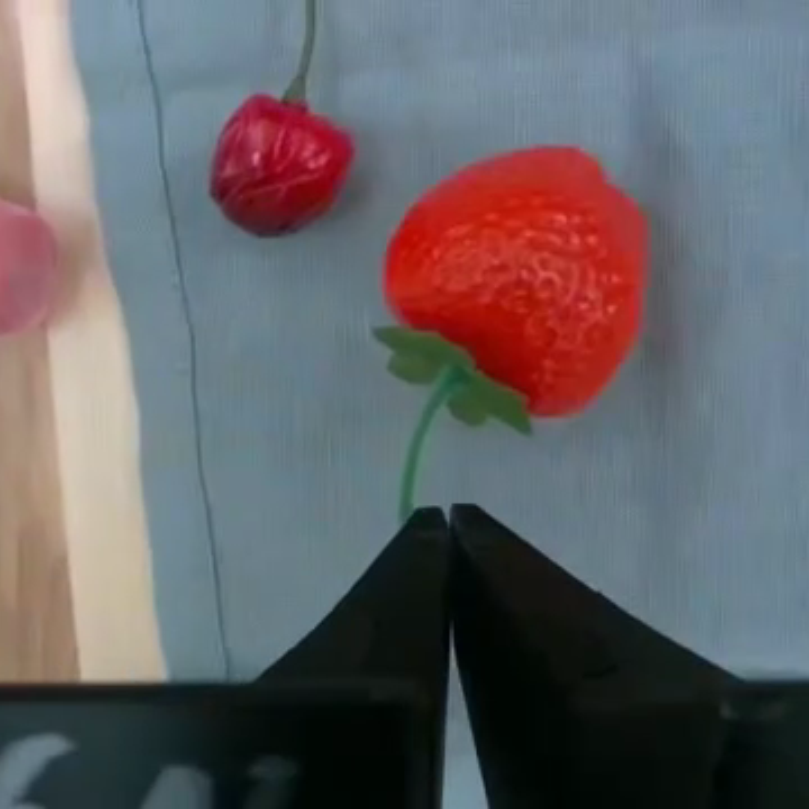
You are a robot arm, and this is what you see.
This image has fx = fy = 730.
* **side offset from the fingertips to the strawberry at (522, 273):** 0.3 in right
* **the small dark red fruit left-right relation to gripper:** Left
* **the small dark red fruit offset from the gripper tips along pointing direction:** 0.8 in
* **the strawberry camera depth:** 3.6 in
